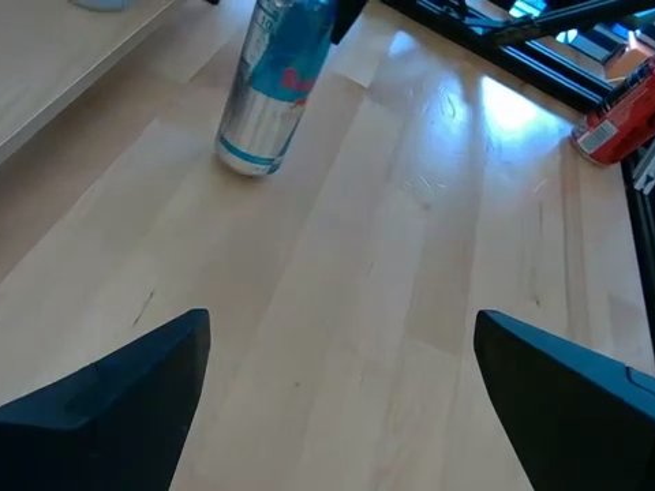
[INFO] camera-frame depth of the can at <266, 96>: 27 cm
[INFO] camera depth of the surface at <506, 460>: 29 cm
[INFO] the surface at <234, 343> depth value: 26 cm
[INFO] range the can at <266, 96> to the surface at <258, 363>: 16 cm
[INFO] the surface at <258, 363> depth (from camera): 26 cm
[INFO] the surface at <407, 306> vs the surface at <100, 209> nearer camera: The surface at <100, 209>
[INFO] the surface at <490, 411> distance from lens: 31 cm
